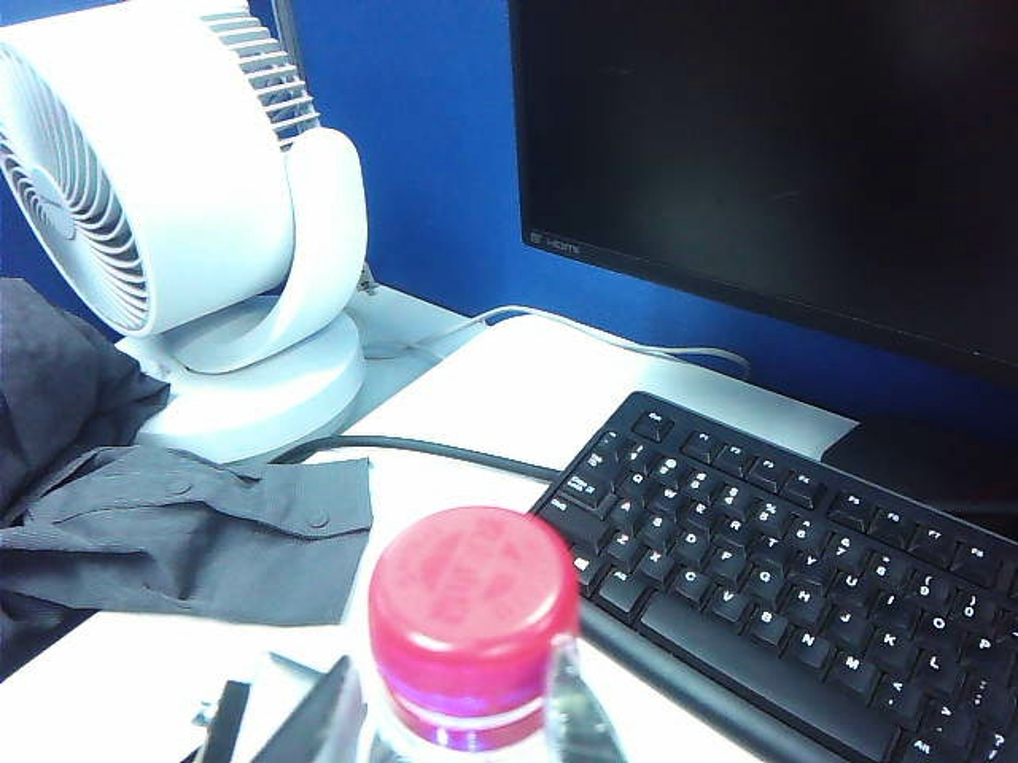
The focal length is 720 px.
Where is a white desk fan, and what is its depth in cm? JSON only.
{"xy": [170, 166], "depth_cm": 40.4}
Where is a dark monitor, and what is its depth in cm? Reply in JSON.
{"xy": [800, 159], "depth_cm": 29.4}
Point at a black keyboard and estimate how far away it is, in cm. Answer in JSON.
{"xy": [812, 608], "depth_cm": 33.6}
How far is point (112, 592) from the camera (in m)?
0.37
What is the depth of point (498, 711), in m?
0.10
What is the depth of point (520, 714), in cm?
9.7
